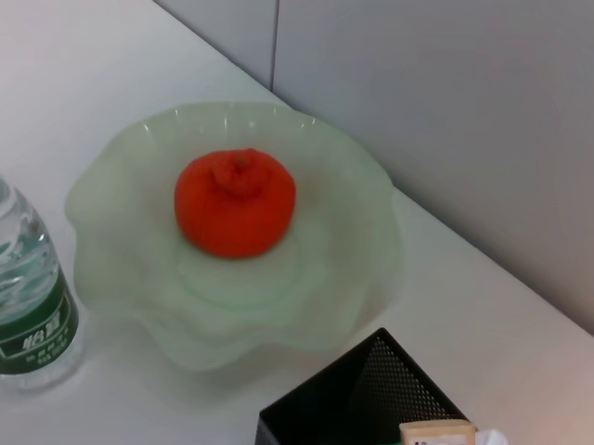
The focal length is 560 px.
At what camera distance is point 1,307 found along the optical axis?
269mm

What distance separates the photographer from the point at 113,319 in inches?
14.64

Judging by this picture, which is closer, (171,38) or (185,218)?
(185,218)

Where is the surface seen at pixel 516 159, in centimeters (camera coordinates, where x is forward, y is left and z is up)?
(38.8, -14.6, 4.4)

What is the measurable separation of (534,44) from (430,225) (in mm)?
162

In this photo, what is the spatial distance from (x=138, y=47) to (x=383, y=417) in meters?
0.437

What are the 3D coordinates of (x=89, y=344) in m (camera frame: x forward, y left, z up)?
(0.359, 0.135, -0.076)

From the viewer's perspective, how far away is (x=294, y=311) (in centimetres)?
38.6

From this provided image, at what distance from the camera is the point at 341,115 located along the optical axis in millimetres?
494

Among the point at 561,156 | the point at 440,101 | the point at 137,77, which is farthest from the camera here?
the point at 137,77

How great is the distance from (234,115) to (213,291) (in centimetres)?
14.1

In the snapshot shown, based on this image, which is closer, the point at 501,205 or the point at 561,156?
the point at 561,156

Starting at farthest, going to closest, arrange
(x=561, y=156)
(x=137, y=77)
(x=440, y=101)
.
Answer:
(x=137, y=77), (x=440, y=101), (x=561, y=156)

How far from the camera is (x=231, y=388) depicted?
35.0 centimetres

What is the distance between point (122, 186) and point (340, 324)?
183 mm

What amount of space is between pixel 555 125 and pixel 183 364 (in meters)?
0.277

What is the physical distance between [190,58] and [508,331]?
0.386 metres

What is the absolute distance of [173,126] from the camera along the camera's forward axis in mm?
422

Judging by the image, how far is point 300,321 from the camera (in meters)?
0.382

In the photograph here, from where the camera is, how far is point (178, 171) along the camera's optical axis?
42.6 centimetres

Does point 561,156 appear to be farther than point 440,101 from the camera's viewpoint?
No

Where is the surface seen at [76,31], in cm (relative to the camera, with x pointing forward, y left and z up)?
(56.9, 22.7, 19.4)

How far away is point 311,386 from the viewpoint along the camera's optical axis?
9.50 inches
